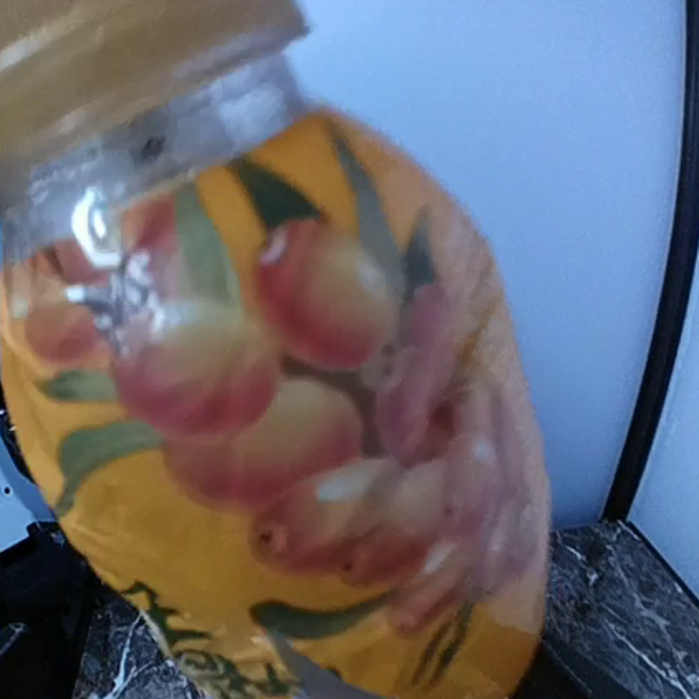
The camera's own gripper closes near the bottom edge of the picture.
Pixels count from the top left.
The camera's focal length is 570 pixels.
**Question:** From the wrist cam's point of view, where is the bottle at column 262, row 356 relative to the gripper's aim, horizontally and vertically?
**Answer:** 0.1 inches to the left, 2.7 inches up.

**Question:** please estimate depth for the bottle at column 262, row 356
**Answer:** 1.9 inches.

